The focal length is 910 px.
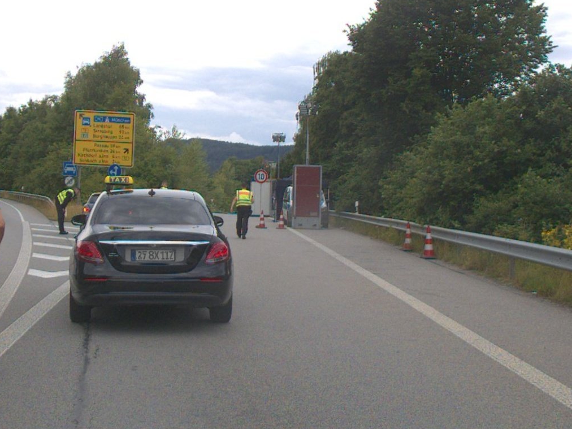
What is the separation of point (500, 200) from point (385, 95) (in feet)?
63.9

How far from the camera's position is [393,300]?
13106 millimetres

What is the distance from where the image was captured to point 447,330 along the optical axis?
10233 mm

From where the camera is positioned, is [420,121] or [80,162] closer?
[420,121]

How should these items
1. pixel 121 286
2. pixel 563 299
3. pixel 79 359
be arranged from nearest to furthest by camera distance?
pixel 79 359 → pixel 121 286 → pixel 563 299

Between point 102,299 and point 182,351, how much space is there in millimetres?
1116

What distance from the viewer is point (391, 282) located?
617 inches

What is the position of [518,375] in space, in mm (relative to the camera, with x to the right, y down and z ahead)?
(1927, 1278, 7860)

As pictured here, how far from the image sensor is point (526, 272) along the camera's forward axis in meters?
16.4

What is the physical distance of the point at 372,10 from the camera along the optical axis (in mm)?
42271

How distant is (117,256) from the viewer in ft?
30.4

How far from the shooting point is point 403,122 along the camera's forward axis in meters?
46.0

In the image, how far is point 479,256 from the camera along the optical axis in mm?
19738

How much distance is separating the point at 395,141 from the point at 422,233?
17.6m

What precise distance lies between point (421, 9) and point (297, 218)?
403 inches

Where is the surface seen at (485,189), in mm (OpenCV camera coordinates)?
(4920, -609, 23112)

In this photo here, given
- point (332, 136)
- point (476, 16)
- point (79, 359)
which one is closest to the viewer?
point (79, 359)

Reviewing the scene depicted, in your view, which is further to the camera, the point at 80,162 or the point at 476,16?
the point at 80,162

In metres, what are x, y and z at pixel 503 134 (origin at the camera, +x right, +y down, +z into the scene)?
(5.41, -1.89, 23.21)

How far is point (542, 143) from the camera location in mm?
23038

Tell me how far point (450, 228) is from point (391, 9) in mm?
20395

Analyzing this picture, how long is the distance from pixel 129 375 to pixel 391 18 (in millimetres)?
34603

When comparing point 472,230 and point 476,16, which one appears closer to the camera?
point 472,230
